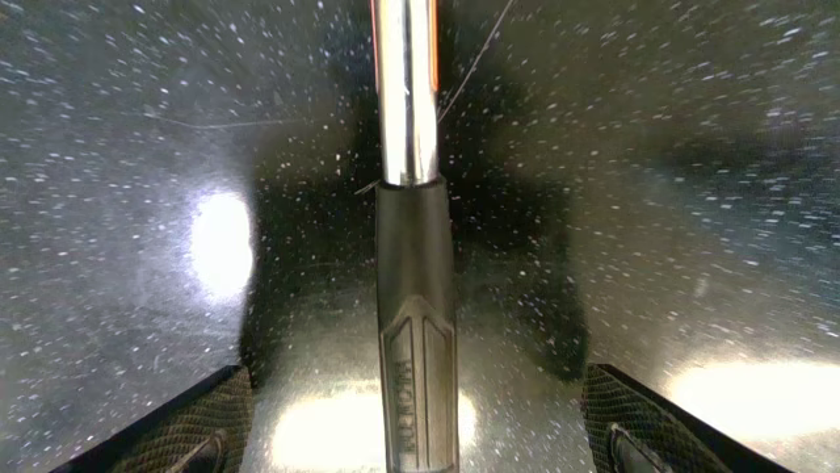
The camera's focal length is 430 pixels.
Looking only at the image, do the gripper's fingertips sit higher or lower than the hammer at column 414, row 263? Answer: Lower.
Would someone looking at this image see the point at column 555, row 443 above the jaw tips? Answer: No.
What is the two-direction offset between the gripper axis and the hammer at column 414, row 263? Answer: 0.0 in left and 1.4 in up.
